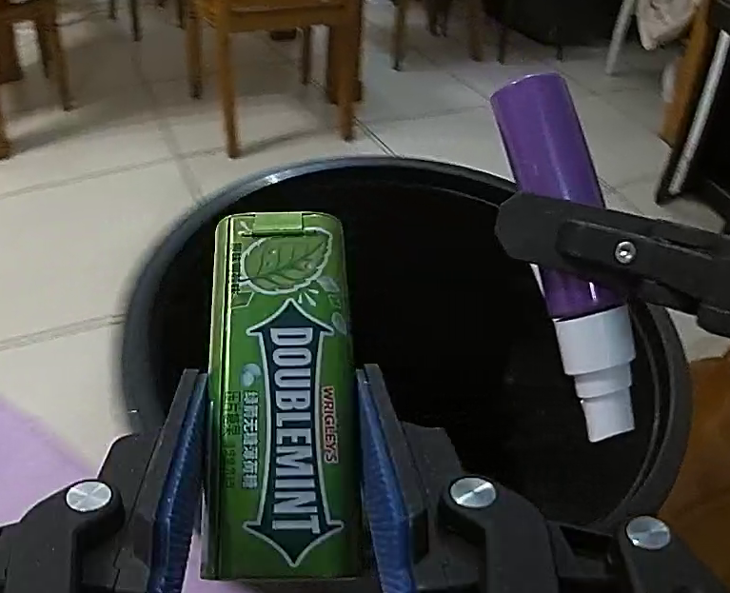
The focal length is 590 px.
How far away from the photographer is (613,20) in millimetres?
2980

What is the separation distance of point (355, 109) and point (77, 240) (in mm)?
1123

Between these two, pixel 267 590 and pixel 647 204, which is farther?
pixel 647 204

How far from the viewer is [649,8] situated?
2139 mm

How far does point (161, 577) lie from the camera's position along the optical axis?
6.8 centimetres

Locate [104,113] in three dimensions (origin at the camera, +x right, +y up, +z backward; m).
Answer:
(-0.925, 0.650, -1.882)

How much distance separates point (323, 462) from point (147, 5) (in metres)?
3.368

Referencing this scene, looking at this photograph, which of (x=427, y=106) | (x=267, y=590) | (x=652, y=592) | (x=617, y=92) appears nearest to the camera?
(x=652, y=592)

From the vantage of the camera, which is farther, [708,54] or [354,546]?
[708,54]

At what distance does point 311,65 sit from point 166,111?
2.227 ft

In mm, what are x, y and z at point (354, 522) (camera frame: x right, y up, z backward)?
(-1, -40, -99)

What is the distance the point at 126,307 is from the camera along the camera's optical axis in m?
0.250

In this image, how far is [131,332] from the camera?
238 millimetres

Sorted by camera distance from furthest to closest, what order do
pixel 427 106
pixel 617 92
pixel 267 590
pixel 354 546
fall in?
pixel 617 92, pixel 427 106, pixel 267 590, pixel 354 546

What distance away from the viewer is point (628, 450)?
0.276 m

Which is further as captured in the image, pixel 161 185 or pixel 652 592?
pixel 161 185

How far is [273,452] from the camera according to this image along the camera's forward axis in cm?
10.0

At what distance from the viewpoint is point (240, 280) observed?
0.114 m

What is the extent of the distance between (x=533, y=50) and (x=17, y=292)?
2651 mm

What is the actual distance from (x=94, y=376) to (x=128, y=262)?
0.359 metres

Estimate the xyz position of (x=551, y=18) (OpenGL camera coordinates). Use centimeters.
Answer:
(101.3, 140.1, -270.5)

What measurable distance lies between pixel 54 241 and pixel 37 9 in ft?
3.026

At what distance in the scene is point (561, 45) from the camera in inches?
111.51
